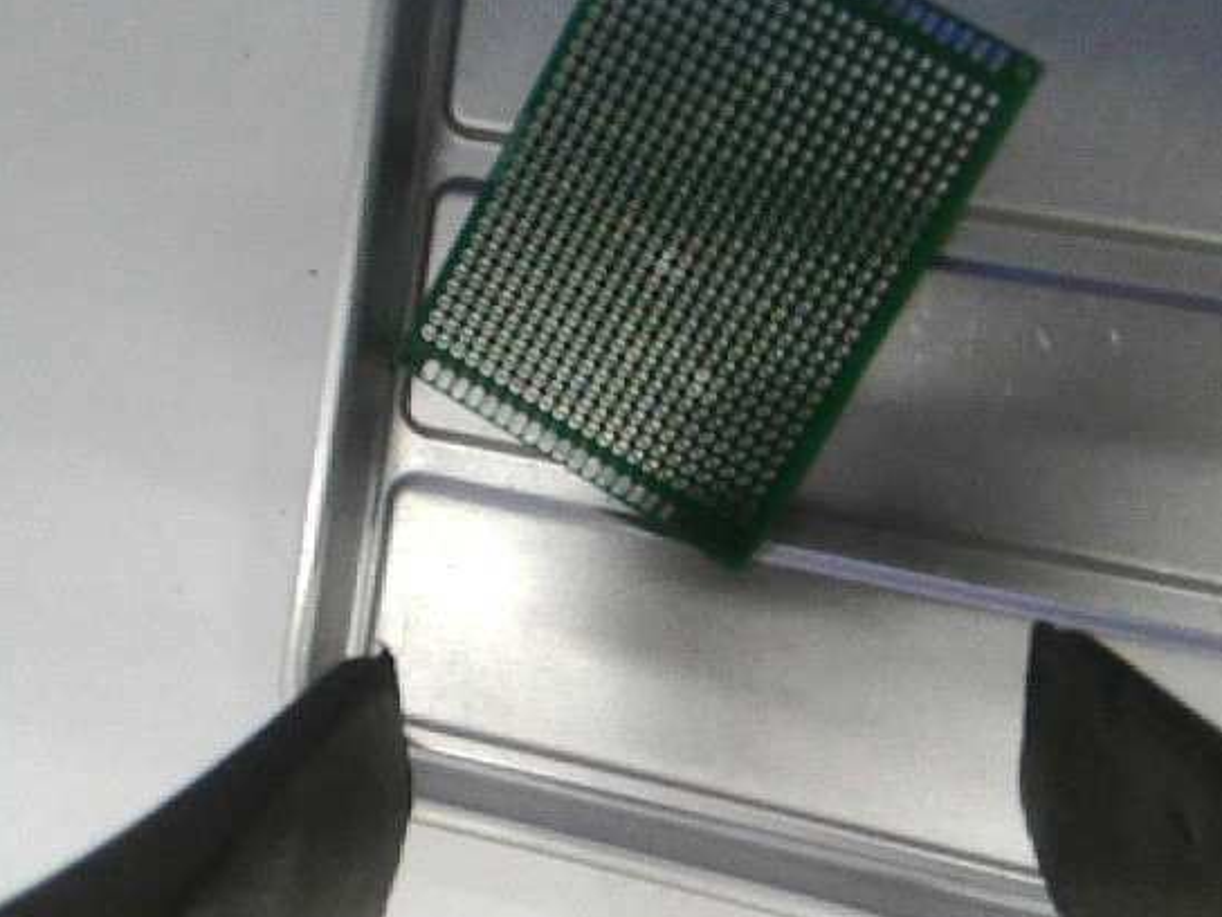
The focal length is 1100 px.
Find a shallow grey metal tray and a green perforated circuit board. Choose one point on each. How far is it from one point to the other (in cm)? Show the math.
Shallow grey metal tray: pixel (1131, 425), depth ≈ 15.1 cm
Green perforated circuit board: pixel (751, 144), depth ≈ 15.5 cm
Gap in the image plane ≈ 6.5 cm
Depth gap = 15.5 - 15.1 = 0.4 cm
Distance = √(gap in the image plane² + depth gap²) = √(6.5² + 0.4²) = 6.5 cm
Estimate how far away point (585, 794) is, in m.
0.17
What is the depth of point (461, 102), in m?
0.16
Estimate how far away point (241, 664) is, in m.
0.18
